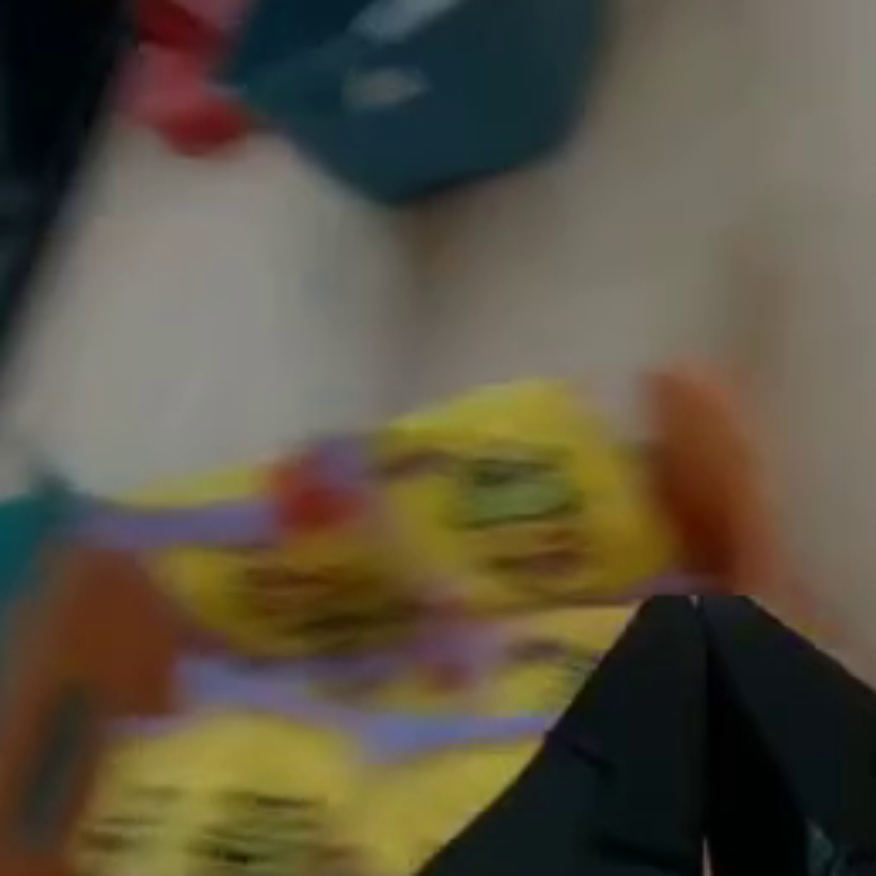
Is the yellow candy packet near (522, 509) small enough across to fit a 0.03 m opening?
Nope

